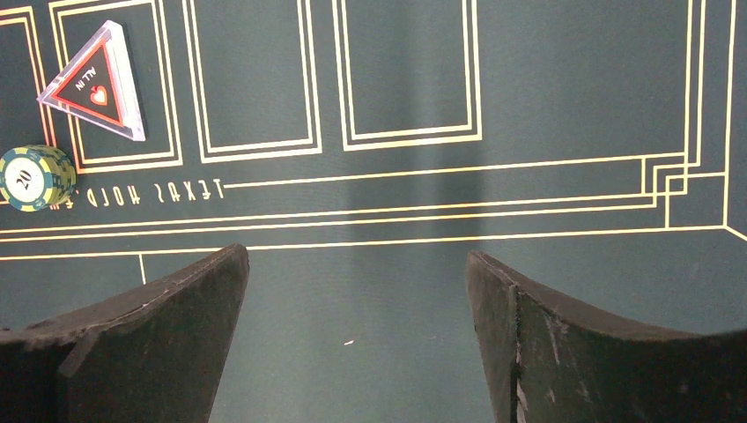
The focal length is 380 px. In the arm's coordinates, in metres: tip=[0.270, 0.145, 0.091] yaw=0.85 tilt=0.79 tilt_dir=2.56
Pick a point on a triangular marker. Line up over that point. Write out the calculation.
Triangular marker: pixel (89, 92)
Going straight down, the gripper lands at: (379, 226)
Offset right in the image ≈ -0.177 m
Offset up in the image ≈ 0.084 m
Image right, in the arm's axes = (cos(yaw), sin(yaw)) = (cos(0.85), sin(0.85)) = (0.660, 0.751)
Image up, in the arm's axes = (-sin(yaw), cos(yaw)) = (-0.751, 0.660)
Move = offset right × image right + offset up × image up = -0.177 × (0.660, 0.751) + 0.084 × (-0.751, 0.660) = (-0.180, -0.077) m
Goal = tip + move = (0.270, 0.145) + (-0.180, -0.077) = (0.090, 0.068) m
Distance to move = √((-0.180)² + (-0.077)²) = 0.196 m
Lined up before moving (within 0.02 m)? 0.196 ≥ 0.02, so no
